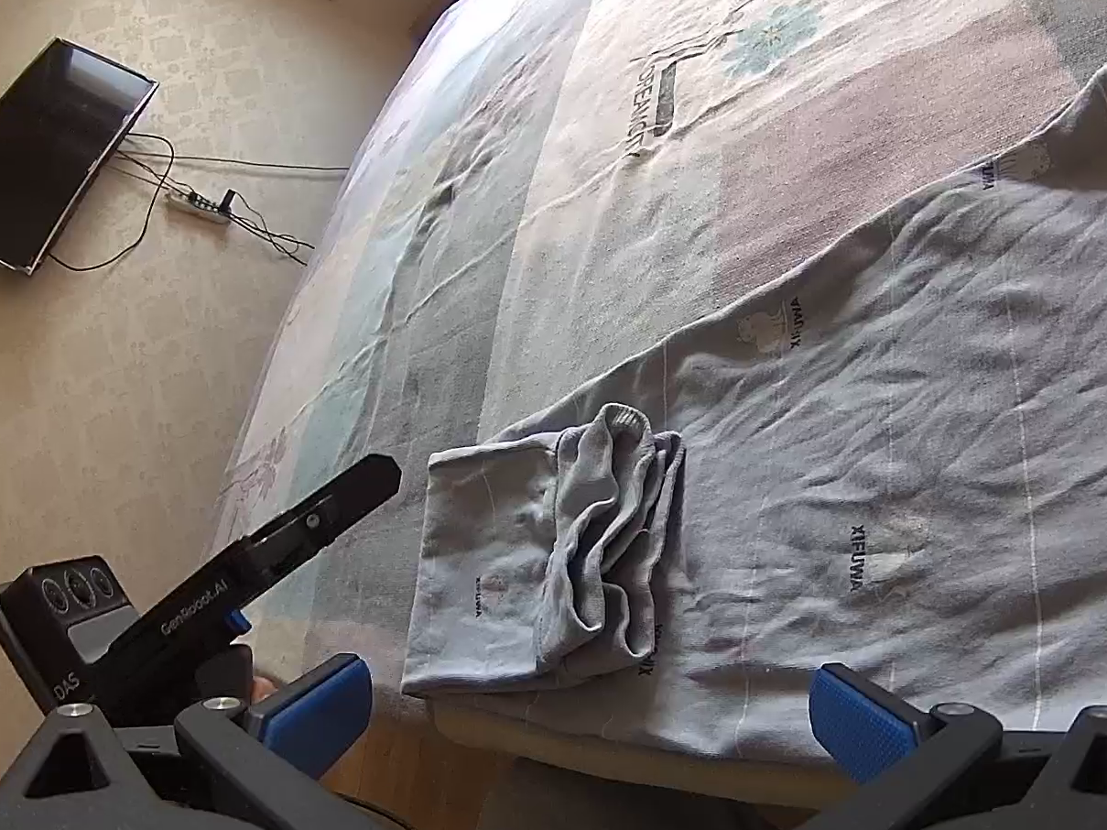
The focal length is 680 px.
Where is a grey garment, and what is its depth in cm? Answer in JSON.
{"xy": [526, 553], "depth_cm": 30.4}
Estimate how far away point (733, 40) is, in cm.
33.1
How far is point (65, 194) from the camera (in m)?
1.230
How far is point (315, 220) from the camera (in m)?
1.847
